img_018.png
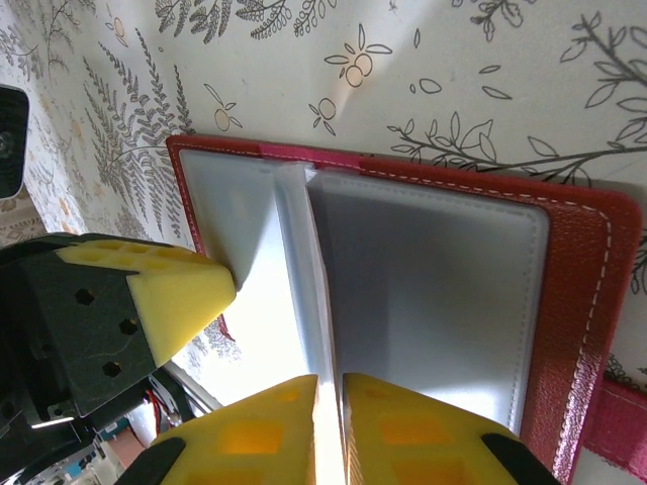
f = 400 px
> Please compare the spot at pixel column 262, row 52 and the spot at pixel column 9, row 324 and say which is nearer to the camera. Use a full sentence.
Between the spot at pixel column 262, row 52 and the spot at pixel column 9, row 324, the lens is nearest to the spot at pixel column 262, row 52.
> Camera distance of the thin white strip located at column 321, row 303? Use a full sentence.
The thin white strip located at column 321, row 303 lies at roughly 129 millimetres from the camera.
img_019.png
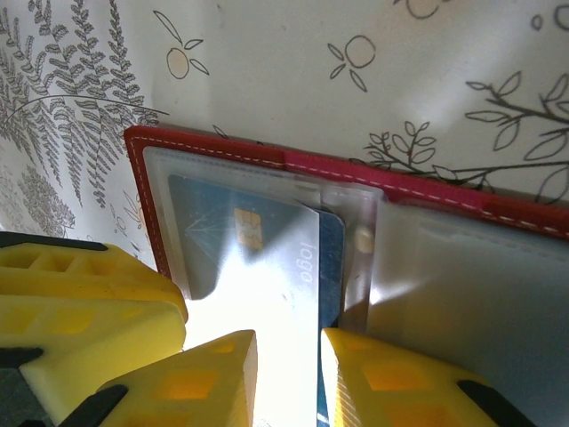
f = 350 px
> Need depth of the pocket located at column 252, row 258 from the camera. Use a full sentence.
In this image, the depth of the pocket located at column 252, row 258 is roughly 99 millimetres.
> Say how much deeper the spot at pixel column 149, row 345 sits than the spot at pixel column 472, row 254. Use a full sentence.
The distance from the camera to the spot at pixel column 149, row 345 exceeds that to the spot at pixel column 472, row 254 by 35 millimetres.
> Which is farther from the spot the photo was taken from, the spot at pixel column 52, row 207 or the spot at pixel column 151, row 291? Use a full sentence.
Between the spot at pixel column 151, row 291 and the spot at pixel column 52, row 207, the one that lies farther from the camera is the spot at pixel column 52, row 207.
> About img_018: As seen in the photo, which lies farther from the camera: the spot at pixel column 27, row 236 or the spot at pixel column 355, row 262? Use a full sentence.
As for the spot at pixel column 27, row 236 and the spot at pixel column 355, row 262, the farther away is the spot at pixel column 27, row 236.
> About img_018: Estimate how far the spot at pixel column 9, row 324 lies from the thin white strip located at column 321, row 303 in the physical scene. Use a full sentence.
As the crow flies, the thin white strip located at column 321, row 303 to the spot at pixel column 9, row 324 is 107 millimetres.
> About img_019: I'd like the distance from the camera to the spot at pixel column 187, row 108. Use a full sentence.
The spot at pixel column 187, row 108 has a depth from the camera of 97 millimetres.
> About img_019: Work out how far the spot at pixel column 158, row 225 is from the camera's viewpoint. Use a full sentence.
The depth of the spot at pixel column 158, row 225 is 122 millimetres.
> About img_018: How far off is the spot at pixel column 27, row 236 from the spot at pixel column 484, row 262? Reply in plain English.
Straight-line distance, the spot at pixel column 484, row 262 to the spot at pixel column 27, row 236: 710 millimetres.
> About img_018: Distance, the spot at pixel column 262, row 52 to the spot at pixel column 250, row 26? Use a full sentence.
Going straight from the spot at pixel column 262, row 52 to the spot at pixel column 250, row 26 covers 8 millimetres.
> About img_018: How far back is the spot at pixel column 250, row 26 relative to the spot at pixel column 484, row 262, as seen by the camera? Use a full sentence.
The spot at pixel column 250, row 26 is farther from the camera than the spot at pixel column 484, row 262 by 26 millimetres.
